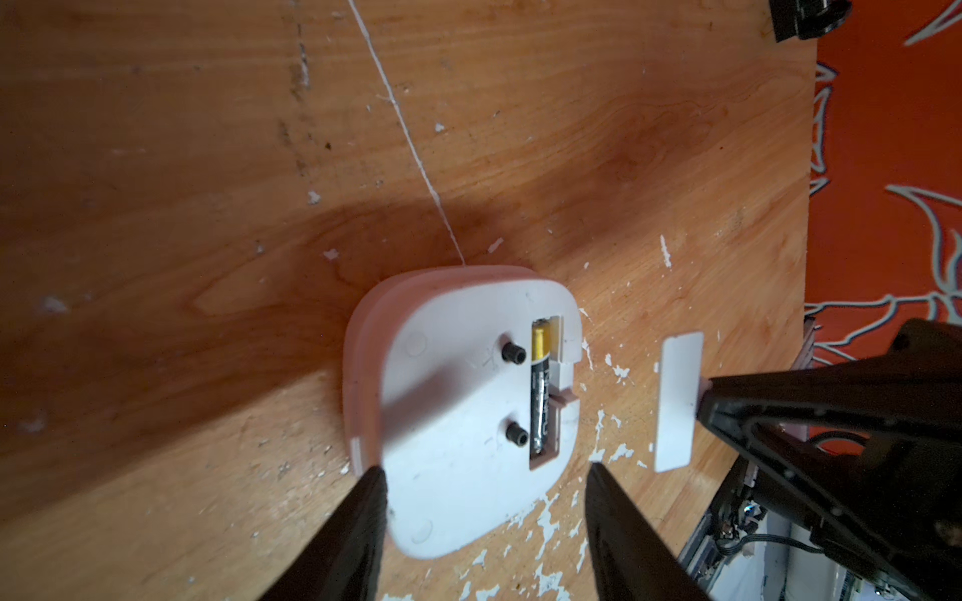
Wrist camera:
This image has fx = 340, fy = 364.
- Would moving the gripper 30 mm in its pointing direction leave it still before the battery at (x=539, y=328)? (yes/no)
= Yes.
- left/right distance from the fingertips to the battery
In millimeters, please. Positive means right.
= 20
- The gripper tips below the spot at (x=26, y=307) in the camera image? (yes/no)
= Yes.
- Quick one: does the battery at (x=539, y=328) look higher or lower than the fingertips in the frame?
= Higher.
